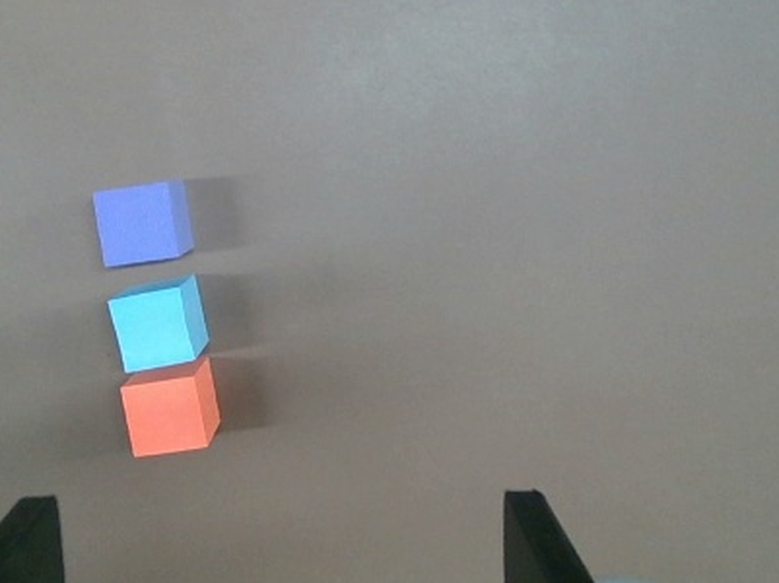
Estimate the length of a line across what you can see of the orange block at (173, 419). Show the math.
True size ≈ 6.7 cm
Edges: (163, 369), (180, 450)
Size in the image = √((180 - 163)² + (450 - 369)²) = 83 px
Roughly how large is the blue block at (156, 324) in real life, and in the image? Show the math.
True size ≈ 7.1 cm
Edges: (117, 332), (203, 315)
Size in the image = √((203 - 117)² + (332 - 315)²) = 88 px
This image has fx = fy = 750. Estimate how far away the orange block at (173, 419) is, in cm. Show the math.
Depth = focal length · true size / size in the image = 750 · 6.7 / 83 = 60.5 cm
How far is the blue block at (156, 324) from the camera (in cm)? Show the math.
Depth = focal length · true size / size in the image = 750 · 7.1 / 88 = 60.5 cm
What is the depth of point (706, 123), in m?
0.62
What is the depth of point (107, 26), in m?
0.63
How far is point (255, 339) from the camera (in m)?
0.66
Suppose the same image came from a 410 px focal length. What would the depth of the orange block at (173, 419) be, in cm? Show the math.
Depth = focal length · true size / size in the image = 410 · 6.7 / 83 = 33.1 cm
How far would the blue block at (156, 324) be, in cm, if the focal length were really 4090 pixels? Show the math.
Depth = focal length · true size / size in the image = 4090 · 7.1 / 88 = 330.0 cm
